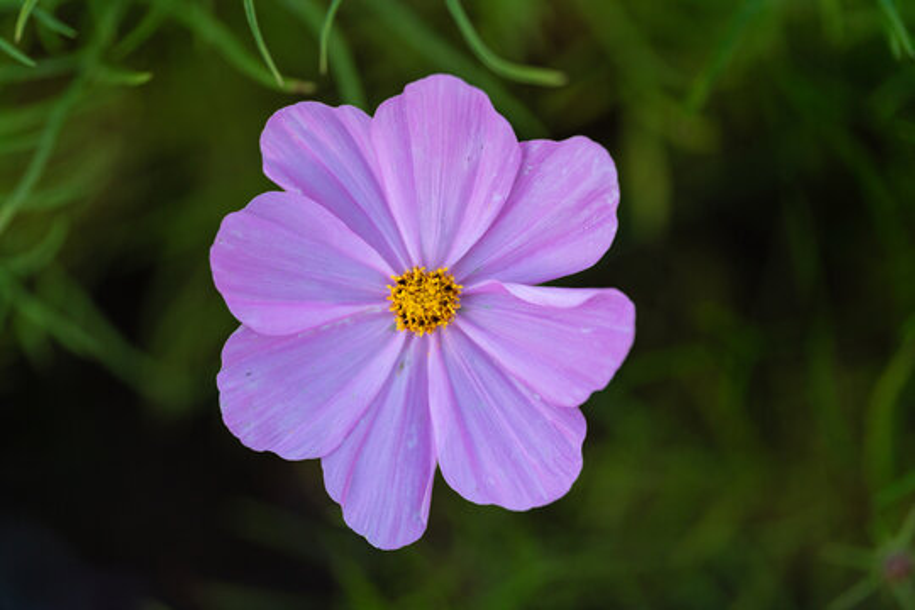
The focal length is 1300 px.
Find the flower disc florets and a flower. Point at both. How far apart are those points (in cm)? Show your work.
Flower disc florets: at (424, 299), depth ~ 21.6 cm
Flower: at (421, 305), depth ~ 21.6 cm
Offset in the image plane ~ 0.1 cm
Depth offset = 21.6 - 21.6 = 0.0 cm
Distance = sqrt(offset in the image plane**2 + depth offset**2) = sqrt(0.1**2 + 0.0**2) = 0.1 cm
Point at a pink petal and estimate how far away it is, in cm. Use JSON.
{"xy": [388, 460], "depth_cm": 21.4}
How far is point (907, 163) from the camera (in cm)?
28.0
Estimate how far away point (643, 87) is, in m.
0.30
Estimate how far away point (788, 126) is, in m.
0.31
